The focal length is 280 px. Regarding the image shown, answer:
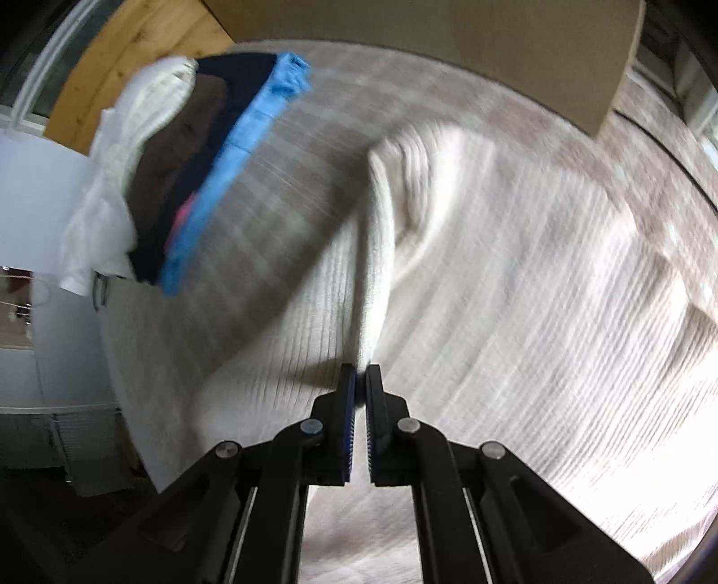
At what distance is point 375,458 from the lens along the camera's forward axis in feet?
0.22

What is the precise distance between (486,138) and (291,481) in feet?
0.59

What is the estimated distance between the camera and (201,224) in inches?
7.97

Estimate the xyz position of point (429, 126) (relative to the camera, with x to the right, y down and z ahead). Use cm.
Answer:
(3.8, -9.4, 12.4)

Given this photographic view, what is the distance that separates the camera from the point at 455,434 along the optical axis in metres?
0.12

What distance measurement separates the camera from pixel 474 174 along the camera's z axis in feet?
0.42

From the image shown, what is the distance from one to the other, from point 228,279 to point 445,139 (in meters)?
0.17

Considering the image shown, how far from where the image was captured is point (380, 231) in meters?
0.13

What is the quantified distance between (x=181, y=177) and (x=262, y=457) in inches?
8.06

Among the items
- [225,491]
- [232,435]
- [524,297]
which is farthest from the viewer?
[232,435]

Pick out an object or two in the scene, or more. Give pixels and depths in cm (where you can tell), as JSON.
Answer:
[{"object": "beige bed cover", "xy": [287, 148]}, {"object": "white ribbed sweater", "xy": [516, 279], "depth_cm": 11.5}]

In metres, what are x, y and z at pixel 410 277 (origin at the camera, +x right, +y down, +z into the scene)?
(0.025, -0.012, 0.136)

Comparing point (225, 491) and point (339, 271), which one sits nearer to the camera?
point (225, 491)

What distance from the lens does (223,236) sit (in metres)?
0.20

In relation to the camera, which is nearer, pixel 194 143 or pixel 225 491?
pixel 225 491

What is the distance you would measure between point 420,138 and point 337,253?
0.07m

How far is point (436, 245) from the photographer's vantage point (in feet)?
0.43

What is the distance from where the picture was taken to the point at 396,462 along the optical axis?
66mm
